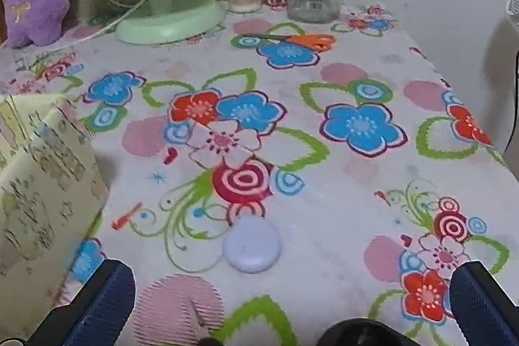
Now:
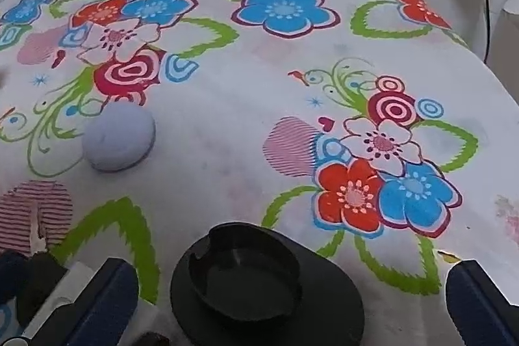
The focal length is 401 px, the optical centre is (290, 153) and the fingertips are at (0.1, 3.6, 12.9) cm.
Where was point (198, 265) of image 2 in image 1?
out of view
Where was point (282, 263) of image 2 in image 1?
out of view
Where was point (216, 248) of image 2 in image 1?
[346, 335]
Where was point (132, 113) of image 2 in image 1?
[260, 225]
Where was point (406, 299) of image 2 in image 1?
out of view
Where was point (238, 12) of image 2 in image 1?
[324, 125]
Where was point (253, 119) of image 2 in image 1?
[354, 236]
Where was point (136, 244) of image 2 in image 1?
[280, 330]
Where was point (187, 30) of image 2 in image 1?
[284, 141]
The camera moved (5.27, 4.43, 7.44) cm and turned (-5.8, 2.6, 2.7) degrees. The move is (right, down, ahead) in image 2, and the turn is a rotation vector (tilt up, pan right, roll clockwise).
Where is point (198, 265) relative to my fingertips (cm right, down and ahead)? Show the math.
Match in image 1: out of view, so can't triangulate
Depth by eye ≈ 13.5 cm
Right of the camera ≈ -3.3 cm
Down from the camera ≈ 4.0 cm
From the fingertips = (right, down, depth) - fingertips = (-3.3, 4.0, 13.5) - (0.1, 3.6, 12.9) = (-3.4, 0.4, 0.6) cm
Would closing now pinch that exact spot? maybe
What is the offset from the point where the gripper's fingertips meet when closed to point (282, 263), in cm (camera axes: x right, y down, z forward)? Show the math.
Match in image 1: out of view, so can't triangulate
Depth by eye ≈ 13.4 cm
Right of the camera = (x - centre x) × depth / focal length = (282 - 290) × 13.4 / 401 = -0.3 cm
Down from the camera = (y - centre y) × depth / focal length = (263 - 153) × 13.4 / 401 = 3.7 cm
From the fingertips = (right, down, depth) - fingertips = (-0.3, 3.7, 13.4) - (0.1, 3.6, 12.9) = (-0.4, 0.1, 0.5) cm
Would closing now pinch that exact spot? yes
